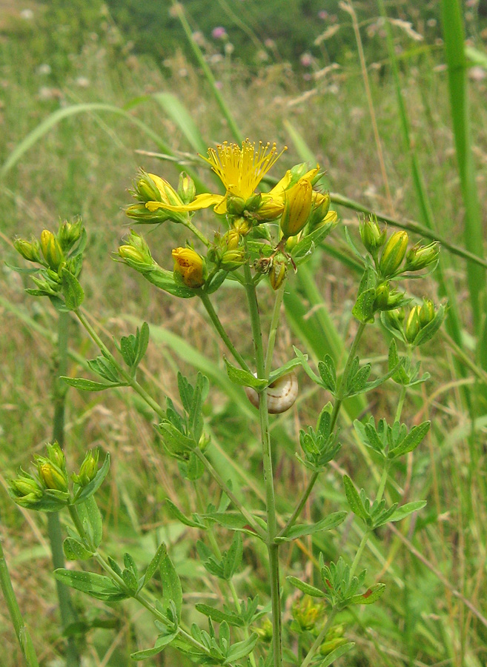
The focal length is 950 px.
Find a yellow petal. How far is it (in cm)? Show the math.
Location: (188, 207)
Endpoints: (146, 207), (223, 198)
Size in pixels = √((223 − 146)² + (207 − 198)²) = 78 px
Actual size ≈ 1.9 cm
Distance = focal length × actual size ÷ size in pixels = 950 × 1.9 ÷ 78 = 23.1 cm
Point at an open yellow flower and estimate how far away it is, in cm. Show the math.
Location: (231, 175)
Endpoints: (151, 210), (285, 148)
Size in pixels = √((285 − 151)² + (210 − 148)²) = 148 px
Actual size ≈ 3.8 cm
Distance = focal length × actual size ÷ size in pixels = 950 × 3.8 ÷ 148 = 24.4 cm
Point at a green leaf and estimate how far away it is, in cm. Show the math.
Location: (91, 584)
Endpoints: (54, 571), (128, 596)
Size in pixels = √((128 − 54)² + (596 − 571)²) = 78 px
Actual size ≈ 1.9 cm
Distance = focal length × actual size ÷ size in pixels = 950 × 1.9 ÷ 78 = 23.1 cm
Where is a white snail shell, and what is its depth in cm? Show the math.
Location: (277, 394)
Endpoints: (252, 403), (297, 387)
Size in pixels = √((297 − 252)² + (403 − 387)²) = 48 px
Actual size ≈ 1.2 cm
Distance = focal length × actual size ÷ size in pixels = 950 × 1.2 ÷ 48 = 23.8 cm
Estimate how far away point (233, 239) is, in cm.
21.3
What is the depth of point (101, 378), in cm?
23.4
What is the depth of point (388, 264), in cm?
23.2
